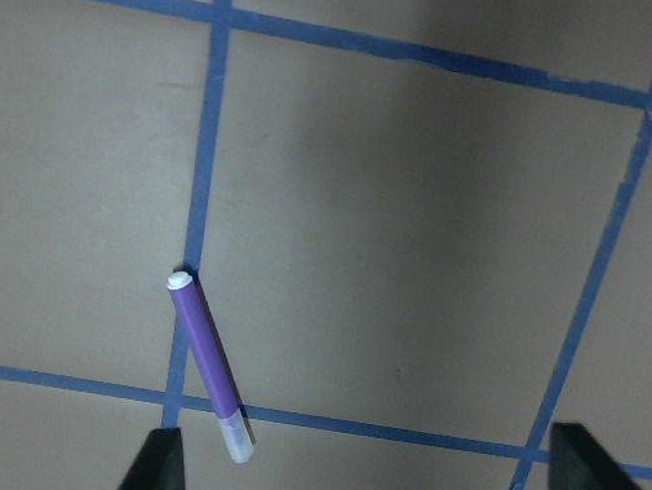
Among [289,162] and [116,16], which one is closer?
[116,16]

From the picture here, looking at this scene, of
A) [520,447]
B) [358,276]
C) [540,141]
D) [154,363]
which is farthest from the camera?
[520,447]

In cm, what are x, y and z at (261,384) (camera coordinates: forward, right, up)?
(39.3, -4.2, -9.0)

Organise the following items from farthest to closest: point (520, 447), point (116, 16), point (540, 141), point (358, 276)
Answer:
point (520, 447)
point (358, 276)
point (540, 141)
point (116, 16)

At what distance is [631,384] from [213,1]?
1.150ft

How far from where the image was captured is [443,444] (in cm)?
41.7

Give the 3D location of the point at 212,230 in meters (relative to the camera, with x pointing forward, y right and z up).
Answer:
(0.346, -0.065, 0.008)

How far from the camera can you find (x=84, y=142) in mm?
324

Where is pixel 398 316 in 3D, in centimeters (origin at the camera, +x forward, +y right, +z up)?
(37.4, 4.4, -4.4)

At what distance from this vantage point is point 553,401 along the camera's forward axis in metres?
0.41

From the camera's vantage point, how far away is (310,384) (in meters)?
0.39

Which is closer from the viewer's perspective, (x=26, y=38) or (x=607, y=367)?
(x=26, y=38)

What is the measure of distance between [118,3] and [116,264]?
147mm

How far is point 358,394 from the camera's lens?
399 millimetres

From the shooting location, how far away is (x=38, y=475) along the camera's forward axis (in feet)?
1.39

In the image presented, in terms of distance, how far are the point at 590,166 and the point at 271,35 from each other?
0.19 meters

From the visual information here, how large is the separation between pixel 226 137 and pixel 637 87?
221mm

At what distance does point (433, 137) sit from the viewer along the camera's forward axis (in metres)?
0.33

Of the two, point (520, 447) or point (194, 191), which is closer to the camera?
point (194, 191)

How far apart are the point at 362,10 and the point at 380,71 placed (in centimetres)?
3.1

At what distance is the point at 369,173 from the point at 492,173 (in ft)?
0.22

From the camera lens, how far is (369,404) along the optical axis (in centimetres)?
40.2

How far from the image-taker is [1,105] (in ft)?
1.03
